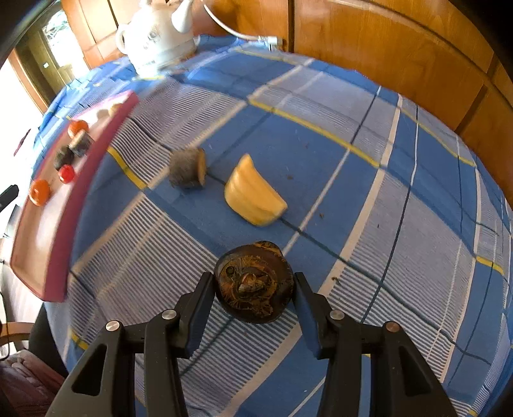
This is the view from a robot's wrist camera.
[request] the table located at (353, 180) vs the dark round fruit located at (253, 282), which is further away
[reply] the table
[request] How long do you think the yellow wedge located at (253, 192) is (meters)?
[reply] about 0.045 m
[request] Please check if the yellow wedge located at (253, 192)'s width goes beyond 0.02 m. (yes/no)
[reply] yes
